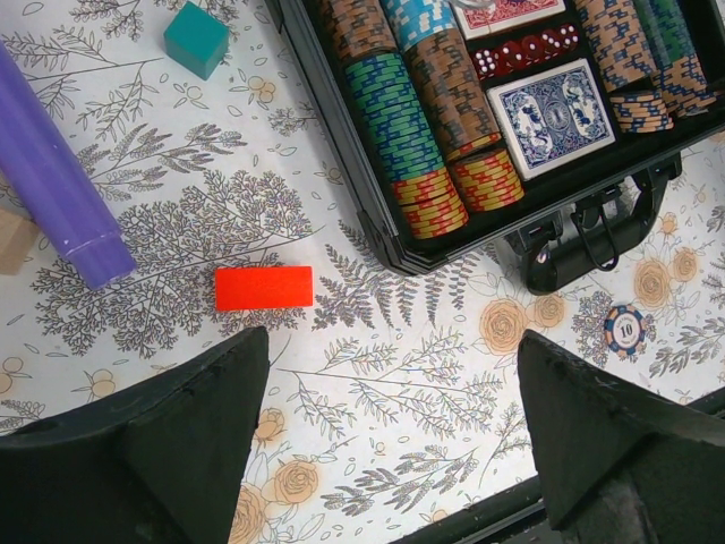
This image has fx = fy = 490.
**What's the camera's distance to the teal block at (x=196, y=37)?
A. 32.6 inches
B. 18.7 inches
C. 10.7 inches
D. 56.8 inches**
C.

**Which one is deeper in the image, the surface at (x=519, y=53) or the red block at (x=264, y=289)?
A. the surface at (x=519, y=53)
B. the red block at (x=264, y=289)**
A.

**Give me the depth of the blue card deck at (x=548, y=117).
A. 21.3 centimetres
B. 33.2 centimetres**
B.

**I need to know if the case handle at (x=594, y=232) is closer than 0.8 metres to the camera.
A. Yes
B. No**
A.

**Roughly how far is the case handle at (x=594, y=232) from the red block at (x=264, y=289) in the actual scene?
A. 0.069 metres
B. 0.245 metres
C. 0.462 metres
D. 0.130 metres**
B.

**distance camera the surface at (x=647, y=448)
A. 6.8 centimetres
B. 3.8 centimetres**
A.

